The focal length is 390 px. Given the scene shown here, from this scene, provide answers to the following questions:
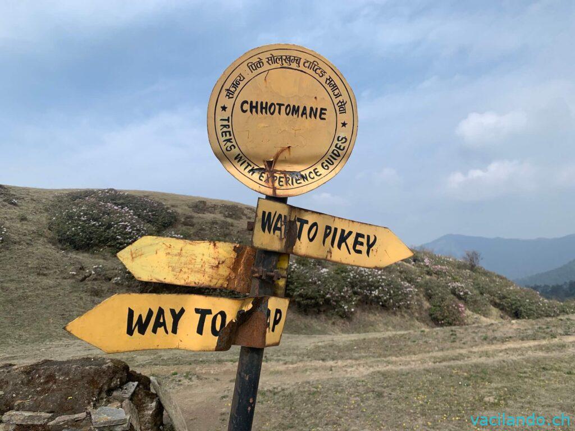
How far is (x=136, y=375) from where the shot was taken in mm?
4414

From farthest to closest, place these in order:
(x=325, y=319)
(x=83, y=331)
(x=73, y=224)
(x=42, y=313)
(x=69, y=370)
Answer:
(x=73, y=224), (x=325, y=319), (x=42, y=313), (x=69, y=370), (x=83, y=331)

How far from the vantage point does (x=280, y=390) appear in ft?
22.5

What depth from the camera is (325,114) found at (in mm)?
2457

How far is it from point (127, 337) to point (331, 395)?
5.05 metres

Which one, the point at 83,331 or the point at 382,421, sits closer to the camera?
the point at 83,331

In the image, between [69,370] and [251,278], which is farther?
[69,370]

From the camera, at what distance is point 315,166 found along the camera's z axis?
2467 mm

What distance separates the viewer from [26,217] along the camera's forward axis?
56.8 feet

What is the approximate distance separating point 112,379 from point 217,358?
570 centimetres

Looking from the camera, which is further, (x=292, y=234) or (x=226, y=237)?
(x=226, y=237)

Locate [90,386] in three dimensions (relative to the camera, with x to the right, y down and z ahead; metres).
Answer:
(-1.98, 1.72, 3.88)

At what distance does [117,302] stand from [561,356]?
28.9 ft

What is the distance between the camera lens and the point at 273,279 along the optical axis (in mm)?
2229

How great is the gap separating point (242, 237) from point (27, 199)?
11085 mm

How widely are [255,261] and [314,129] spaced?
0.91 m

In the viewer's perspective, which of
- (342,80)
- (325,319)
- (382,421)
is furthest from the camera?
(325,319)

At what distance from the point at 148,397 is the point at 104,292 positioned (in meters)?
10.6

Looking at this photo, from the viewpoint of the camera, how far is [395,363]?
8.06 meters

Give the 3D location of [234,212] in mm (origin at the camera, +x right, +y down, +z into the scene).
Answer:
(-3045, -179, 22422)

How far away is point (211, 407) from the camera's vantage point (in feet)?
20.6

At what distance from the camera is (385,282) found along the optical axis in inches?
651

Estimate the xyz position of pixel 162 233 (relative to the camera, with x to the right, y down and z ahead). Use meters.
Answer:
(-5.81, 0.85, 17.97)
